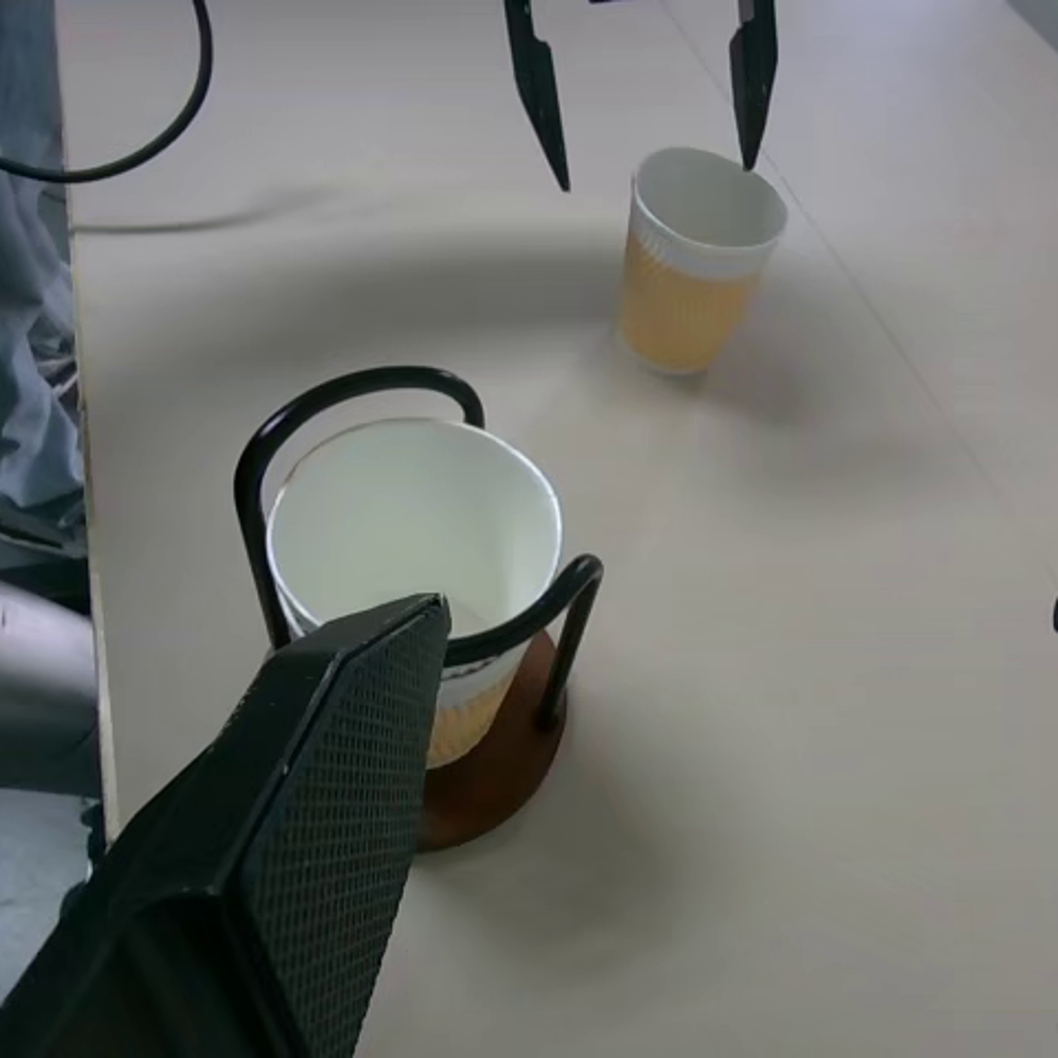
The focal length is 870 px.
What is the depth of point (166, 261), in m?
0.412
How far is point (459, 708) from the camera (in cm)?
24.5
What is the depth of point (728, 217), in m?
0.424
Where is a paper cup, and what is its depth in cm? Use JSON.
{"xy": [708, 219], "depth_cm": 43.0}
